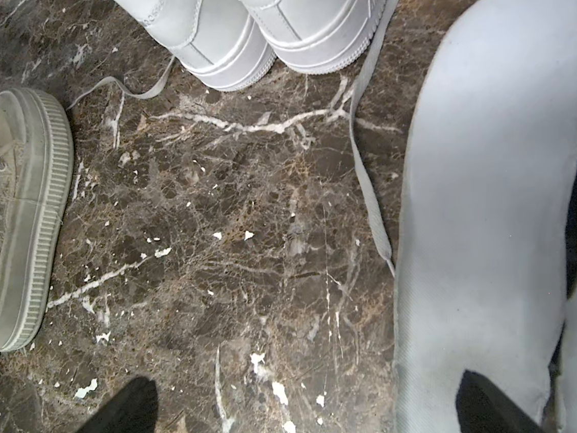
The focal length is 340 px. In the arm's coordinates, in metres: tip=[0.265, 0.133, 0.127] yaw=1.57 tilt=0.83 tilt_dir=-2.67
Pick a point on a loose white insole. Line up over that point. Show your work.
Loose white insole: pixel (496, 177)
Where the gripper would land: (394, 340)
Error right in the image ≈ 0.059 m
Error up in the image ≈ 0.078 m
Image right, in the arm's axes = (cos(yaw), sin(yaw)) = (cos(1.57), sin(1.57)) = (0.001, 1.000)
Image up, in the arm's axes = (-sin(yaw), cos(yaw)) = (-1.000, 0.001)
Move = error right × image right + error up × image up = 0.059 × (0.001, 1.000) + 0.078 × (-1.000, 0.001) = (-0.078, 0.059) m
Goal = tip + move = (0.265, 0.133) + (-0.078, 0.059) = (0.187, 0.192) m
Length of the move = √((-0.078)² + 0.059²) = 0.098 m
Already lined up (within 0.02 m)? 0.098 ≥ 0.02, so no
